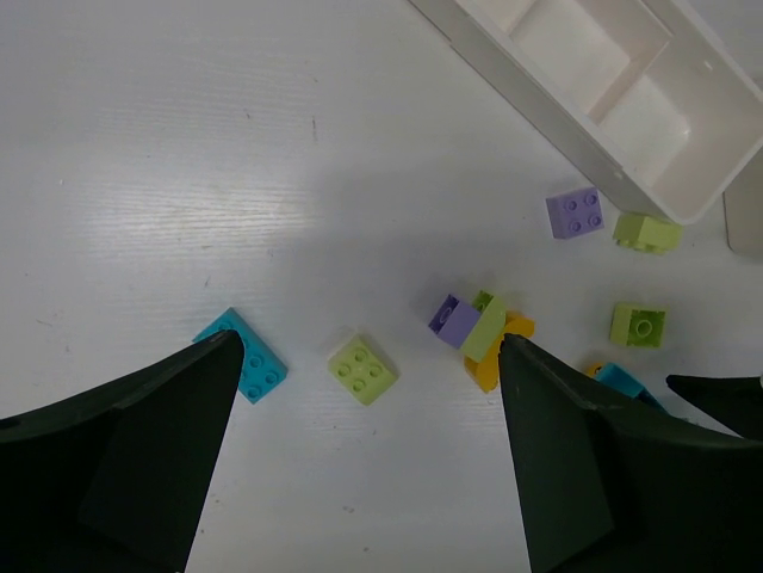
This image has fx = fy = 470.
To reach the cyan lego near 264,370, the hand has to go left.
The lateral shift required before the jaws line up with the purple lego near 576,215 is 14.8 cm right.
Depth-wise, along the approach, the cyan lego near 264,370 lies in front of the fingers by 8.4 cm.
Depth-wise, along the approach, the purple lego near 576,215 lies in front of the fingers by 18.0 cm.
